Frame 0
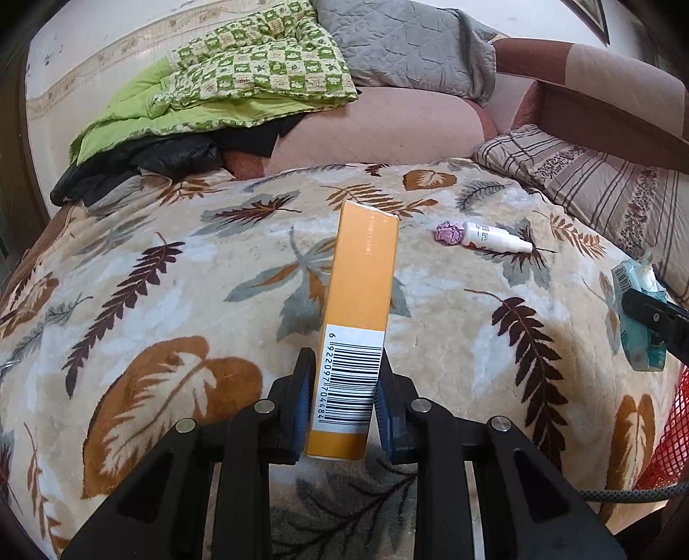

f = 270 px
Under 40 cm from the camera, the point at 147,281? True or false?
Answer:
True
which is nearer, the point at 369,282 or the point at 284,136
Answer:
The point at 369,282
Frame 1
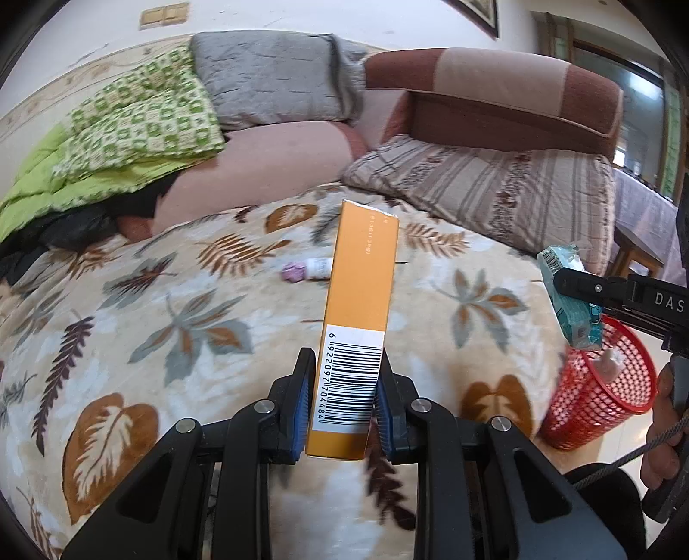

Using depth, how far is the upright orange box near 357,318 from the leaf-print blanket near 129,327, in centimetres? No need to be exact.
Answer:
Roughly 33 cm
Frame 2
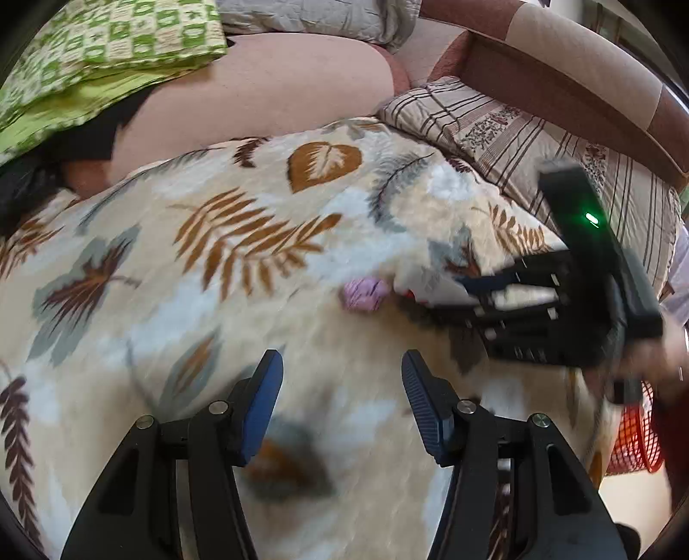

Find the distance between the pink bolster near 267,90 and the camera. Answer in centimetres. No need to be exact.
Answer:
Roughly 35 cm
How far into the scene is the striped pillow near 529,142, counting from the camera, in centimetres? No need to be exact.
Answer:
Roughly 41 cm
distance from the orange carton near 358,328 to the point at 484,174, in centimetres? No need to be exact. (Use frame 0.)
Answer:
Roughly 62 cm
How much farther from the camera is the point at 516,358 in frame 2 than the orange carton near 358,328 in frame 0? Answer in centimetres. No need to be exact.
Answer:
3 cm
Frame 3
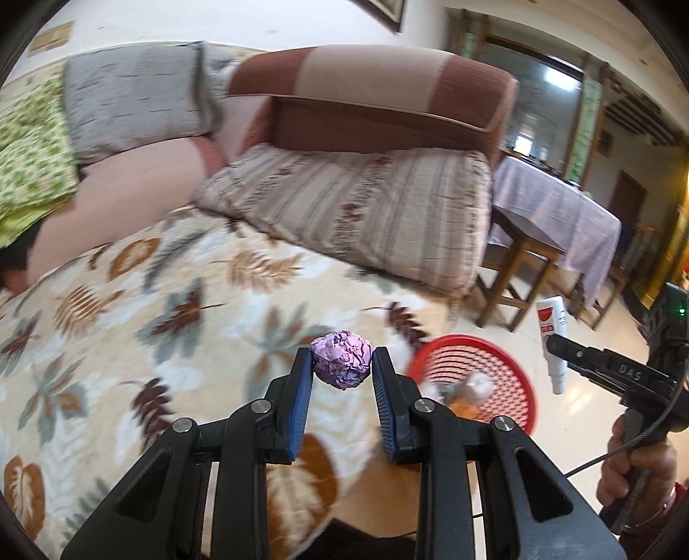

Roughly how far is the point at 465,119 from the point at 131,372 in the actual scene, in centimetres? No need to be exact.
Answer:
Roughly 75 cm
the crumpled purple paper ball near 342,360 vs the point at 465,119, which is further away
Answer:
The point at 465,119
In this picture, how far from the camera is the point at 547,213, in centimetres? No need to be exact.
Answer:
Roughly 126 cm
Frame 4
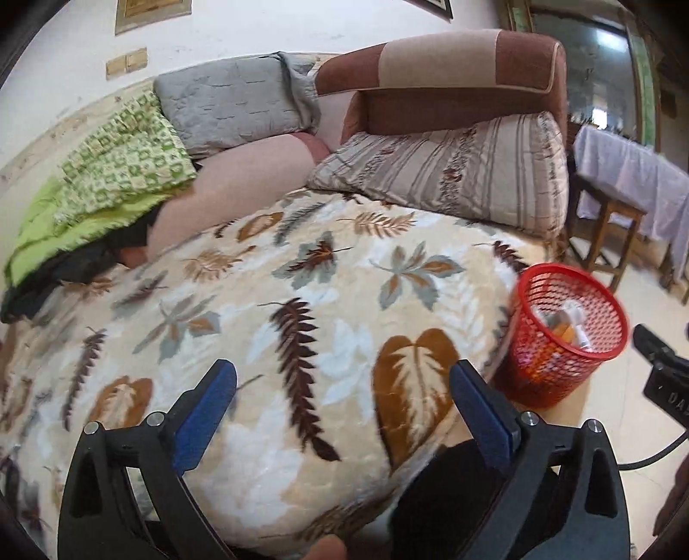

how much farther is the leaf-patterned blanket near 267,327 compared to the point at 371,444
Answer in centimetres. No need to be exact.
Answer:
Roughly 12 cm
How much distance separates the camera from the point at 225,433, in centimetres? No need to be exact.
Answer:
Roughly 21 cm
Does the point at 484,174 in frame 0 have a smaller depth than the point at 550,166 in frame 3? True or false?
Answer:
True
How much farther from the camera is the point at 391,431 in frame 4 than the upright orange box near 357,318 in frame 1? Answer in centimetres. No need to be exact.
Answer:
13 cm
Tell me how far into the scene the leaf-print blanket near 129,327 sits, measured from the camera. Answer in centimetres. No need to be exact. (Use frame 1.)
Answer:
Roughly 26 cm
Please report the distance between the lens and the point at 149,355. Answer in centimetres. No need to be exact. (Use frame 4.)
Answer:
Roughly 30 cm
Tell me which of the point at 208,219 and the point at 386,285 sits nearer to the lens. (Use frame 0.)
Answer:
The point at 386,285
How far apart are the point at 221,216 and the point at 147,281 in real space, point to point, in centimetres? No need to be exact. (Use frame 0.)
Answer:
Roughly 16 cm
